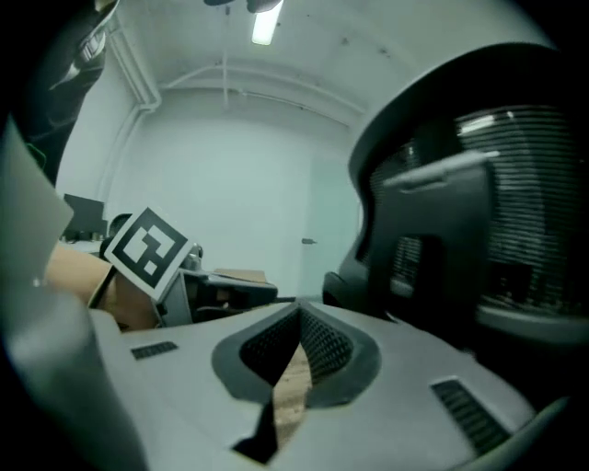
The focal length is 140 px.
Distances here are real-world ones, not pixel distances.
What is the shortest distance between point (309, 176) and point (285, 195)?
523 mm

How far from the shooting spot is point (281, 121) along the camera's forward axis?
6.462ft

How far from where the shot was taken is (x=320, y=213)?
213.0cm

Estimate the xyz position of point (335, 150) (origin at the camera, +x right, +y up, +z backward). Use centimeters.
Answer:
(65.9, 152.2, -228.2)

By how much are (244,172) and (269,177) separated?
14.34 inches

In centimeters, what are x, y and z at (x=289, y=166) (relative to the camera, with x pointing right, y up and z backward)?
(-15.5, 102.9, -202.3)

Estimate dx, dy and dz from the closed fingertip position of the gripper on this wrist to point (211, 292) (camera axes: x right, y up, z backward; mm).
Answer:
(-82, -8, -14)

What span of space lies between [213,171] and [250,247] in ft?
3.960

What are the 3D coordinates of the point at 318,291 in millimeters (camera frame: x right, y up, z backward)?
(314, -936, -2131)

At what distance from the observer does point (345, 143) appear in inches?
92.83

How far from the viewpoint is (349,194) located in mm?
2155

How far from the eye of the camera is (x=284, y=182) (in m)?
2.003

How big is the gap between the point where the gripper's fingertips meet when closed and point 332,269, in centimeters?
216.2

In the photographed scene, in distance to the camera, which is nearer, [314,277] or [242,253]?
[242,253]

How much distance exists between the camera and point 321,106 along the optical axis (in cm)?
195.3

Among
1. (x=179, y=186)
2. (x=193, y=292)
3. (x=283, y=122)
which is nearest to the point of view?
(x=193, y=292)

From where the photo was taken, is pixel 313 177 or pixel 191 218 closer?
pixel 191 218

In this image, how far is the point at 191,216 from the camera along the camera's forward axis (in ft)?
5.201

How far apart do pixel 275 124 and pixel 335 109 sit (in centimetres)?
114.7

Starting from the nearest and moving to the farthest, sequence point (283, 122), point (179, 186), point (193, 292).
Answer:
point (193, 292) < point (179, 186) < point (283, 122)

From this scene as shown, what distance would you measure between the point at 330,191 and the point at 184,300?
2.272m

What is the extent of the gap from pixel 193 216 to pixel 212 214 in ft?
0.852

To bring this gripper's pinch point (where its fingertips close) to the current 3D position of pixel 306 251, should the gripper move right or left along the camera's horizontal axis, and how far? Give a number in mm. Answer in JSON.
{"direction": "right", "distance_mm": 122}

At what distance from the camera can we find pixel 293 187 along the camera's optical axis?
204.1cm

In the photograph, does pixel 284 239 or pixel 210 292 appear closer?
pixel 210 292

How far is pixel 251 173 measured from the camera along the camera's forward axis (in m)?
1.844

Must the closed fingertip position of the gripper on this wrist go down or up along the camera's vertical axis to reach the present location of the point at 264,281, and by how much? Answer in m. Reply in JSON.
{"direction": "down", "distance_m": 0.490}
